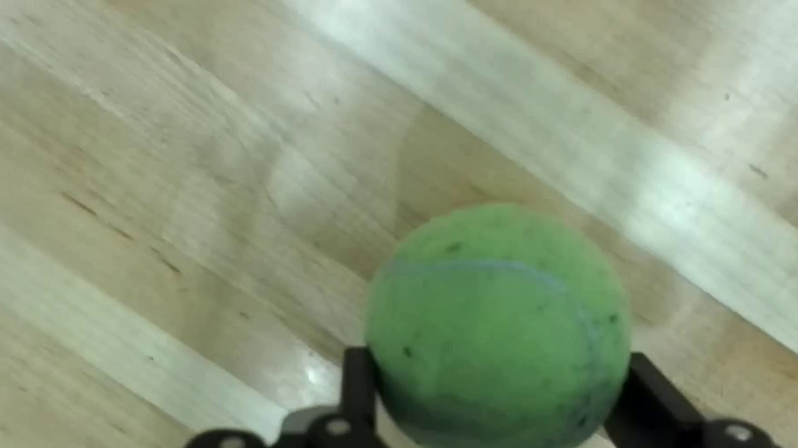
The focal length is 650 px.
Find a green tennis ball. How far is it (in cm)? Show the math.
Location: (496, 334)
Endpoints: (378, 369), (626, 302)
Size in the image = √((626 − 378)² + (369 − 302)²) = 257 px
Physical size ≈ 5.7 cm
Distance from the camera = focal length × physical size / size in the image = 650 × 5.7 / 257 = 14.4 cm
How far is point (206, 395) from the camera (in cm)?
21.9
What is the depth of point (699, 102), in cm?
17.1
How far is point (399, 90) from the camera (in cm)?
18.0
